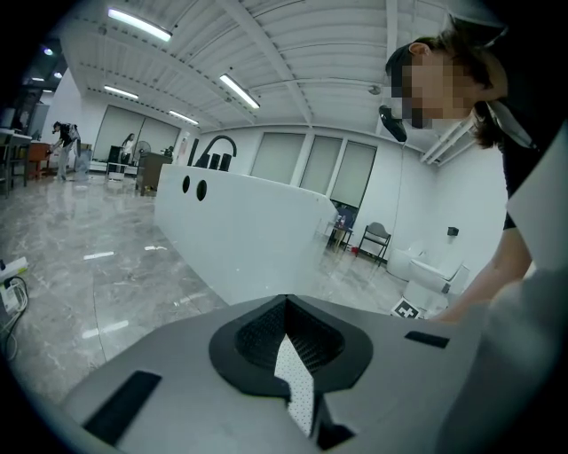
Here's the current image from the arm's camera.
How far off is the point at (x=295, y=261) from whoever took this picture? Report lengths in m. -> 0.395 m.
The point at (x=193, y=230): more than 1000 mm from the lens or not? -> No.
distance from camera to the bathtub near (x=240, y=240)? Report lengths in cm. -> 48.8 cm.
